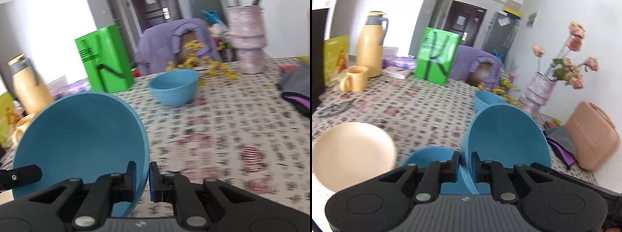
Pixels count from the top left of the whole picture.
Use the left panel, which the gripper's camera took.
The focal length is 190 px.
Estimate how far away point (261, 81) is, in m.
0.53
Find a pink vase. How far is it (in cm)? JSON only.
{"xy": [245, 40], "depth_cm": 52.6}
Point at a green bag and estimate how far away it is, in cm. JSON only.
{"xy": [105, 60], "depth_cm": 73.9}
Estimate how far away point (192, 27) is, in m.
1.16
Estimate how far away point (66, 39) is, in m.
2.96
